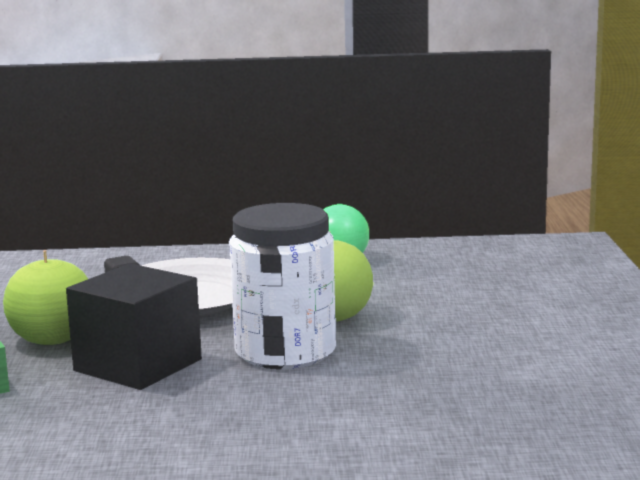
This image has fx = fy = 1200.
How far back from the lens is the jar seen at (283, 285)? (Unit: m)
0.911 meters
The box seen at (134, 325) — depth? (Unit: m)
0.890 meters
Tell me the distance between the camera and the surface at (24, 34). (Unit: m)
3.358 meters
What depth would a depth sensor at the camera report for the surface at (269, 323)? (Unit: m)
0.921 meters
